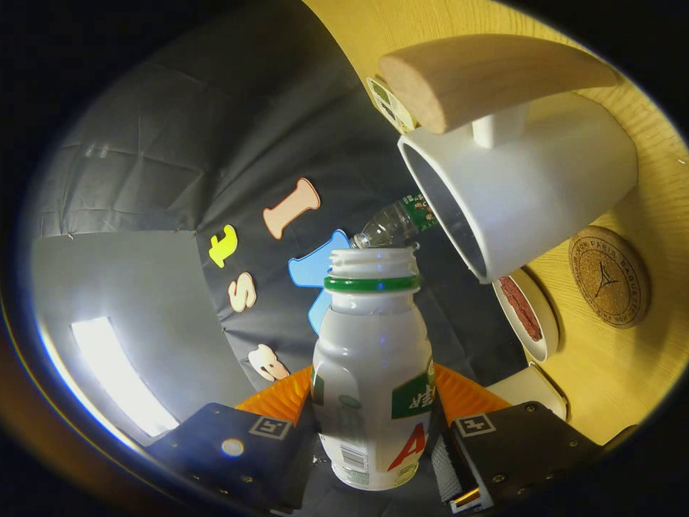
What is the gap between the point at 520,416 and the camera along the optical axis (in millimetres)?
46

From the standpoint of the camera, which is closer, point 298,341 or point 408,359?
point 408,359

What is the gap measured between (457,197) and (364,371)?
0.247 feet

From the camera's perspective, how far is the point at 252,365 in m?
1.054

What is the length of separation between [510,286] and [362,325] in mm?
298

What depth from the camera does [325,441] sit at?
0.281ft

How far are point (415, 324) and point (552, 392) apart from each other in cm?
39.8

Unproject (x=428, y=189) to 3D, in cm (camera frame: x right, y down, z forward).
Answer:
(4.6, -4.5, 12.1)

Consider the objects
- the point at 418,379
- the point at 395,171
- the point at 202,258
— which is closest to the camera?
the point at 418,379

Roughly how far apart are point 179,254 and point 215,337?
583 millimetres

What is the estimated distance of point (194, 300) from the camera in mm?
1115

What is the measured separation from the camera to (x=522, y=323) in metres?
0.273

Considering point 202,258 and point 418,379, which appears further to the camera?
point 202,258

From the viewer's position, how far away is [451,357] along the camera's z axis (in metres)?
0.606

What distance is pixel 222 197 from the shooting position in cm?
108.0

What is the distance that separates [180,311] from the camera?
106.0 cm

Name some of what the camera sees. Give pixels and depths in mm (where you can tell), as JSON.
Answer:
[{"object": "cup", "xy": [522, 189], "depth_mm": 50}, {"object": "wooden table", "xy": [629, 373]}, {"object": "coaster", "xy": [609, 277]}, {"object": "white plastic bottle", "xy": [371, 373], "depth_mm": 78}, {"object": "plain wooden handle", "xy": [484, 76]}]

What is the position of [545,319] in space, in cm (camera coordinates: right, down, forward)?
(21.5, 7.5, 17.7)
